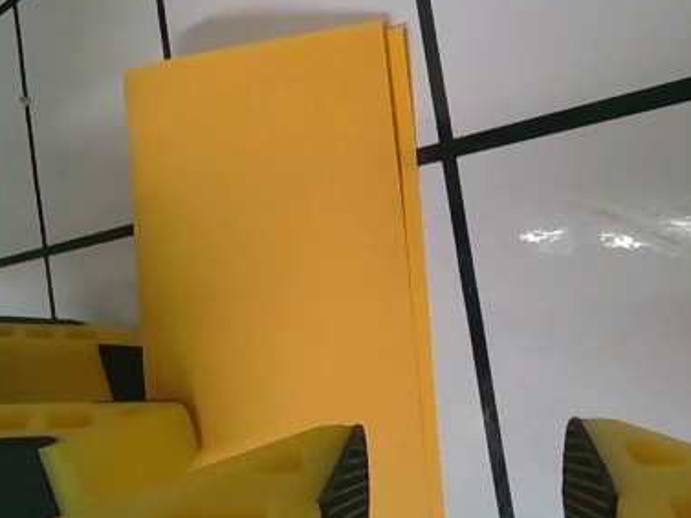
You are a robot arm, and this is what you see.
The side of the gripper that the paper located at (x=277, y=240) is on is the left.
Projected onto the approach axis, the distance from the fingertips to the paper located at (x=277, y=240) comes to 8.7 cm.
